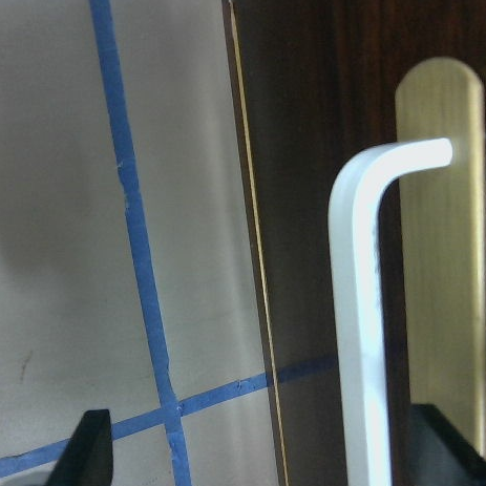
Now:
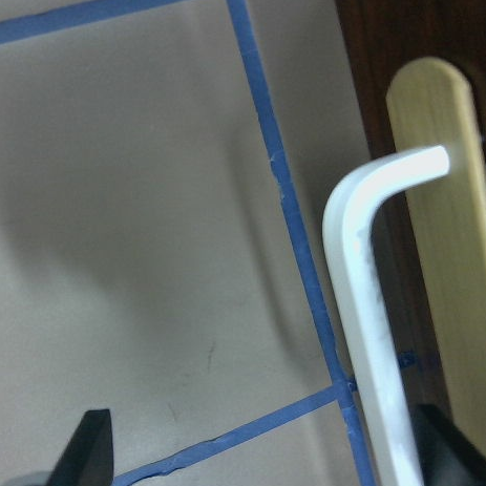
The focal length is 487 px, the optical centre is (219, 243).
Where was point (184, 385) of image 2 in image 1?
out of view
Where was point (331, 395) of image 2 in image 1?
[157, 418]
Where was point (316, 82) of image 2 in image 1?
[178, 93]
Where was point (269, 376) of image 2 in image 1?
[90, 393]
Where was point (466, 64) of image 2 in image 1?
moved
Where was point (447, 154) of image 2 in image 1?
moved
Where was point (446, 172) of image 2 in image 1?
moved
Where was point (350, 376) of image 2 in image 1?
[181, 399]
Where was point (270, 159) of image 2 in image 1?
[118, 164]
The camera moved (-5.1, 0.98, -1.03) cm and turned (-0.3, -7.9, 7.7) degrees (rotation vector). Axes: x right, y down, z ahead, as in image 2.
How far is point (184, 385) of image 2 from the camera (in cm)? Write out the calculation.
Match in image 1: out of view, so can't triangulate
Depth ~ 27.4 cm
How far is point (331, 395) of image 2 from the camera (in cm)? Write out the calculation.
Match in image 1: (157, 418)
Lens distortion: small
With the camera's turn undone = (157, 418) rotated by (0.3, 7.9, -7.7) degrees = (248, 417)
Parallax in x = 248 - 331 = -83 px
Pixels from centre = 248 - 219 = 29 px
Depth = (focal length * move right - pixels from centre * move ahead) / parallax = (487 * (-5.1) - 29 * (-1.03)) / (-83) = (-2483.7 - (-29.87)) / (-83) = -2453.83 / (-83) = 29.6 cm
